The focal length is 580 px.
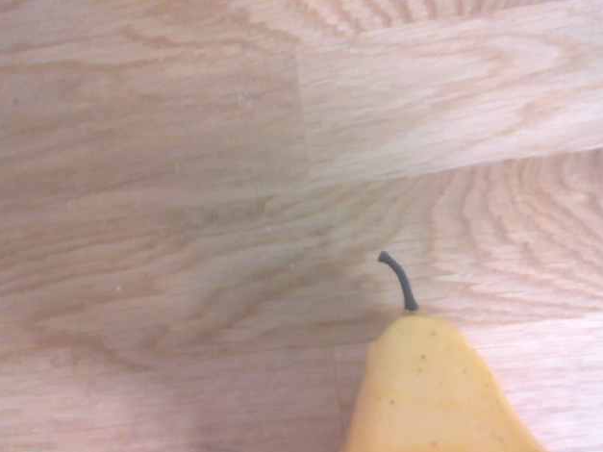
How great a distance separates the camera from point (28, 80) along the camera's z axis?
21.5cm

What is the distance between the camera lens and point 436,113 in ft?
0.65

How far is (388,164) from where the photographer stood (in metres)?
0.20

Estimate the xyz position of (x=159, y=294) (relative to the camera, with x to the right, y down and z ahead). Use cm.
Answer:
(-5.1, 2.4, 20.8)

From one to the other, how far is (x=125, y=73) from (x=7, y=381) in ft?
0.39

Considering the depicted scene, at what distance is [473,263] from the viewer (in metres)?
0.20

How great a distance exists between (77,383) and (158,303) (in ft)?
0.13

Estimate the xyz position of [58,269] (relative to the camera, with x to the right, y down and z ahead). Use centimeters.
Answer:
(-8.7, 1.6, 21.2)

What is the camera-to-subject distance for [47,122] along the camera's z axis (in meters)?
0.21

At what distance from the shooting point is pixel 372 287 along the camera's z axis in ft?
0.65

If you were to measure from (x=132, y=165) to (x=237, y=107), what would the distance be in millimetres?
43

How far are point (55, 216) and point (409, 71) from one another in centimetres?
13.6

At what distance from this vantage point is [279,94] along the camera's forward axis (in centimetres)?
20.6

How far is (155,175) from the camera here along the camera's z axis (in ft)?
0.69

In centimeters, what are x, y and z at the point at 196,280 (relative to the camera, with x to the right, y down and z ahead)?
(-3.7, 1.9, 20.7)

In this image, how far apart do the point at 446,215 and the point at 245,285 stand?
0.07 meters

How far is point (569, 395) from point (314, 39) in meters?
0.15

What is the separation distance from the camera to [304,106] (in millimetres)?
205
